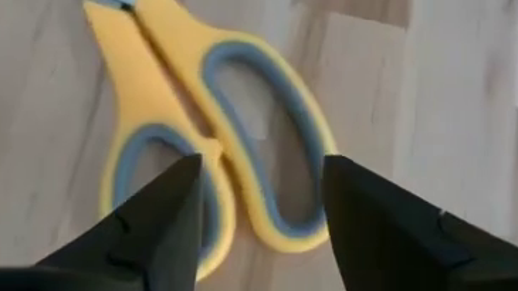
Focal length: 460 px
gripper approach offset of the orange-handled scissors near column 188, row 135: 0.027m.
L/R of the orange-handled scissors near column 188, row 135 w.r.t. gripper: Left.
